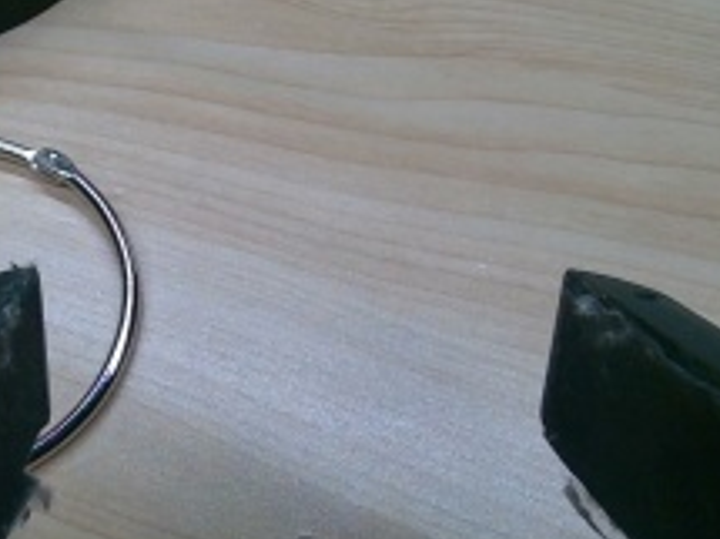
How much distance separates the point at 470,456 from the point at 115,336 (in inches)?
2.94

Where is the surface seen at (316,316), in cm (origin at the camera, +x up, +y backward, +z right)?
(-1.0, -15.5, -1.0)

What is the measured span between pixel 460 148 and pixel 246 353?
7.8 cm

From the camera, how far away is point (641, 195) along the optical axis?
188 millimetres

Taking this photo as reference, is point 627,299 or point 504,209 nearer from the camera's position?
point 627,299

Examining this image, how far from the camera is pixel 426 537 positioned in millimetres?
135

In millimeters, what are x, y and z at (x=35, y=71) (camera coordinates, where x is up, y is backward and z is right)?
(52, -179, -84)

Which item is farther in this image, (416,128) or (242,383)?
(416,128)

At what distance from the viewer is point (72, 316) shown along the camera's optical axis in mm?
145

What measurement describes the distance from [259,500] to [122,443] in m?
0.028

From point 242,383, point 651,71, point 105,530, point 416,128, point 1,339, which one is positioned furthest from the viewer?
point 651,71

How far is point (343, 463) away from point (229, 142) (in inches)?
3.28

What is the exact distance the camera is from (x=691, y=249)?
182mm

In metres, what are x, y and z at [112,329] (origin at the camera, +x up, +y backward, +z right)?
(-0.013, -0.146, -0.052)

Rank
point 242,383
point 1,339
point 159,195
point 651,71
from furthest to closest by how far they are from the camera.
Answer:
1. point 651,71
2. point 159,195
3. point 242,383
4. point 1,339

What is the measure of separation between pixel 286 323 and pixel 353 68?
0.079 m

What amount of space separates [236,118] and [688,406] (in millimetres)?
131

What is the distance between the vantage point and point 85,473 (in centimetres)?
12.9

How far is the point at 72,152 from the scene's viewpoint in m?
0.168

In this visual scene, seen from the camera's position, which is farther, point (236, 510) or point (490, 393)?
point (490, 393)

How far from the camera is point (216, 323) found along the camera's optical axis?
0.150m

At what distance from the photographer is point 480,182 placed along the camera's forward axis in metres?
0.183

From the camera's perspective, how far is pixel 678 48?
220mm
